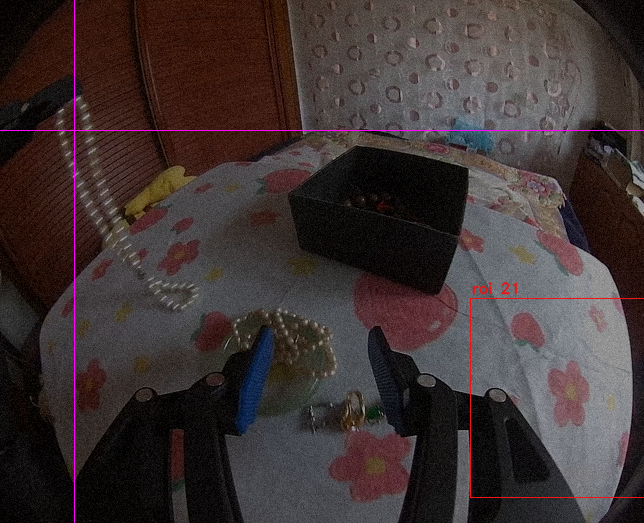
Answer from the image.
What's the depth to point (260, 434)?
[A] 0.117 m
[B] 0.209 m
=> [A] 0.117 m
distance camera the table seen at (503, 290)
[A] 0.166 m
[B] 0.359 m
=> [A] 0.166 m
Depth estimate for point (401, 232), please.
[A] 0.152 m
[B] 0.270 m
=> [A] 0.152 m
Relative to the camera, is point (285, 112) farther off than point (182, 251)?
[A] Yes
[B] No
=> [A] Yes
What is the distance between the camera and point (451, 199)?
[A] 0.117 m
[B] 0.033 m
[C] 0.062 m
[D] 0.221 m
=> [D] 0.221 m
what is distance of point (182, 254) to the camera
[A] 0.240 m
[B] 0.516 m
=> [A] 0.240 m
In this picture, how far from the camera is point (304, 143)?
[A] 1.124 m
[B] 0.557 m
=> [A] 1.124 m
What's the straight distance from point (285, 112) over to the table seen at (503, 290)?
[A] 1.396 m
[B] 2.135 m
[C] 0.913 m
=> [A] 1.396 m
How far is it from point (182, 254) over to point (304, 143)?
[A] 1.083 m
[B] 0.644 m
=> [A] 1.083 m
